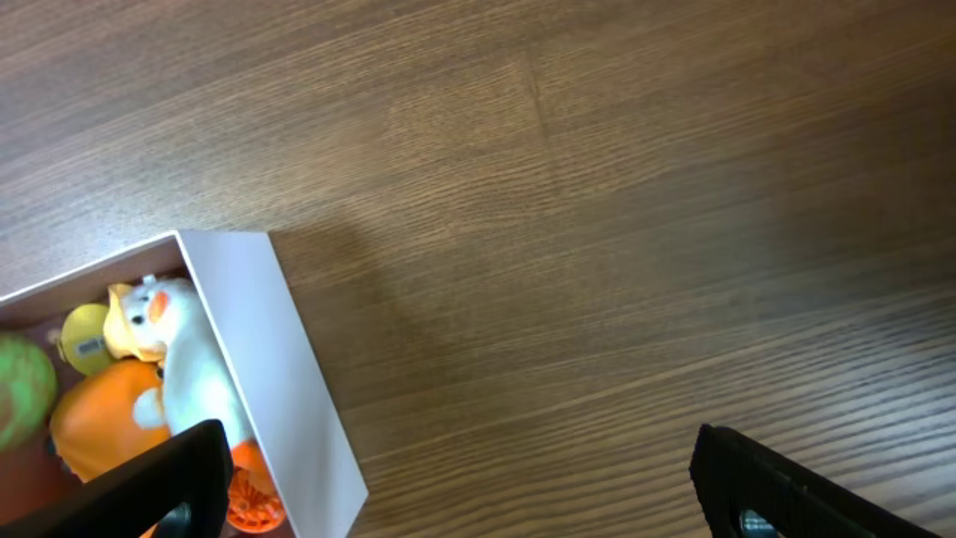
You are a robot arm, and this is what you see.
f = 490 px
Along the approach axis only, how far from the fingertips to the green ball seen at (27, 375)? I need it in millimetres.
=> 141 millimetres
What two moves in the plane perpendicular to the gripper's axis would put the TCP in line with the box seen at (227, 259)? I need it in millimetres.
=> left 136 millimetres; down 35 millimetres
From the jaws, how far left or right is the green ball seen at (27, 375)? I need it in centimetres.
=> left 24.5 centimetres
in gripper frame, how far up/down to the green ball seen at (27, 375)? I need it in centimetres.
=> down 9.2 centimetres
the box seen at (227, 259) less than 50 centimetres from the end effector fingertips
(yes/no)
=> yes
